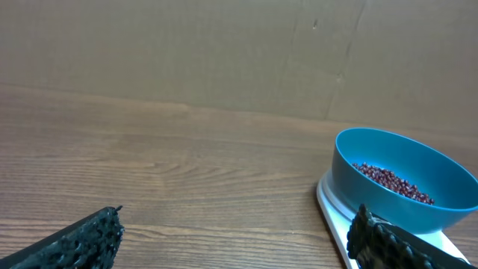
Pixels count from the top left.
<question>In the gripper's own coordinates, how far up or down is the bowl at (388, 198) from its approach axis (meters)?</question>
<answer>0.097 m down</answer>
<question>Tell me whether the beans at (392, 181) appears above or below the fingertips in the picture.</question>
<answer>above</answer>
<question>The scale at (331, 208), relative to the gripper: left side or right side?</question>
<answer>right</answer>
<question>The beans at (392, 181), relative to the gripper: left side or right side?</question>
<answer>right</answer>
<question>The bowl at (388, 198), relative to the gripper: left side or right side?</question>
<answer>right</answer>
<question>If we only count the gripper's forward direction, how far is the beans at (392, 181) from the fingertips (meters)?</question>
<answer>about 0.199 m</answer>
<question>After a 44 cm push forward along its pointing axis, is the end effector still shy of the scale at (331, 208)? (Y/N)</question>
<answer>N</answer>
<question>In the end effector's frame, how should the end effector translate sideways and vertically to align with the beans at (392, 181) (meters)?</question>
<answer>0.209 m right, then 0.130 m down</answer>
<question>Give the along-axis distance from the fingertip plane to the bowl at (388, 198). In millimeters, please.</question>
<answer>about 126 mm</answer>
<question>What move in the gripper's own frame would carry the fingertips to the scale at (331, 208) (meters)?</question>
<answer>0.123 m right, then 0.157 m down, then 0.177 m forward</answer>
